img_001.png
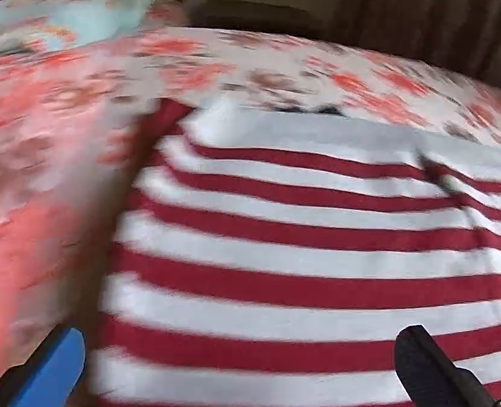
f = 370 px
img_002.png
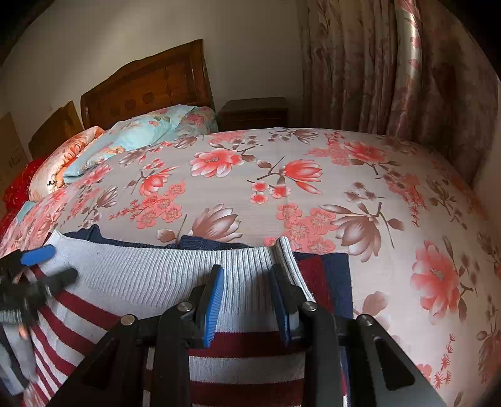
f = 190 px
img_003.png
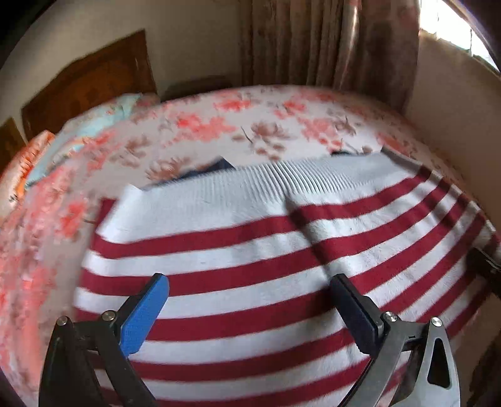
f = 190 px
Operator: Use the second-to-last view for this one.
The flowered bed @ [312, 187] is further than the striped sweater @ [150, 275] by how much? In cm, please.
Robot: 7.7
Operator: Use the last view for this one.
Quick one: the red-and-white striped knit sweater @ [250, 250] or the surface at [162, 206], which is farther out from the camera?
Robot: surface at [162, 206]
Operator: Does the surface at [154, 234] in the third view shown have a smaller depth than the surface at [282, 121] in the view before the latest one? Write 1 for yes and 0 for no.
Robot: 1
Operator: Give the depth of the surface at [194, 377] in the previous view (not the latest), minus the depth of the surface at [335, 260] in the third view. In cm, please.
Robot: -4.6
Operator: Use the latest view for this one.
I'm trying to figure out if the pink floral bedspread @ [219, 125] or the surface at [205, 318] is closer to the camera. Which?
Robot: surface at [205, 318]
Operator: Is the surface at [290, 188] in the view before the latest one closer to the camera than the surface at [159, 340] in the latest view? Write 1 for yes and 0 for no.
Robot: 0
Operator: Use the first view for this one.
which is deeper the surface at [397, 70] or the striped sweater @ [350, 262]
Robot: surface at [397, 70]
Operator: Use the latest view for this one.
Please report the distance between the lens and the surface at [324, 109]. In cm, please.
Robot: 31.8
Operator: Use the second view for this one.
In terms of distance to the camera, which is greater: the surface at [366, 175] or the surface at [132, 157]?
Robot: surface at [132, 157]
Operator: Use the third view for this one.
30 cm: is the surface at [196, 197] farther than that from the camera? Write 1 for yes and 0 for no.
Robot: 0
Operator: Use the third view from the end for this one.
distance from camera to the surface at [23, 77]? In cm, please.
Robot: 30.4
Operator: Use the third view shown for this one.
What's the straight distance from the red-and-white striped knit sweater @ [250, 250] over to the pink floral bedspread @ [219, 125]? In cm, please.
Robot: 22.3
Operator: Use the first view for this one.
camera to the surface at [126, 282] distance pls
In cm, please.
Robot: 14.8
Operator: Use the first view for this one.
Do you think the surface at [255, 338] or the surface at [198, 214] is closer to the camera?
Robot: surface at [255, 338]
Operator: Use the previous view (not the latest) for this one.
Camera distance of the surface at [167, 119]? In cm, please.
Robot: 99.1
